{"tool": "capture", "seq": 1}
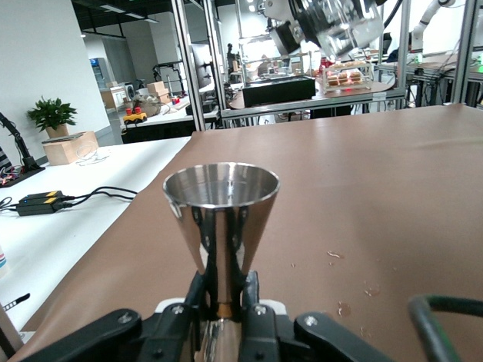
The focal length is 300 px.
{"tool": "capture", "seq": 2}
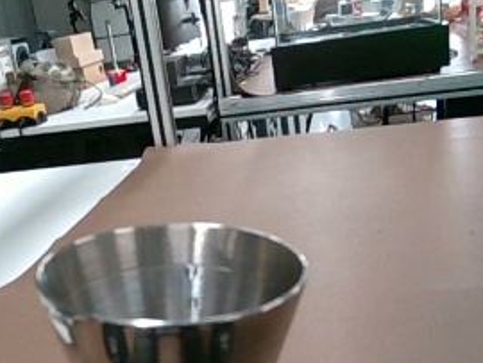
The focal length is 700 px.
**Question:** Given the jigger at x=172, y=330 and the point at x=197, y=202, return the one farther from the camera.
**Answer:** Farther: the point at x=197, y=202

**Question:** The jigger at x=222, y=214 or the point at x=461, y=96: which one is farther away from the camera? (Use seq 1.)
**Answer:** The point at x=461, y=96, by depth.

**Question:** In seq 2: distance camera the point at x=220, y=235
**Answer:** Estimated at 5.3 inches.

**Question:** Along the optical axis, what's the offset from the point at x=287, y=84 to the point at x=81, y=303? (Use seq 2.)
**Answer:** Roughly -74.2 inches.

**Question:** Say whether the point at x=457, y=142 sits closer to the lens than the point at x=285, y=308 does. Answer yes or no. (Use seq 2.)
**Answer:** no

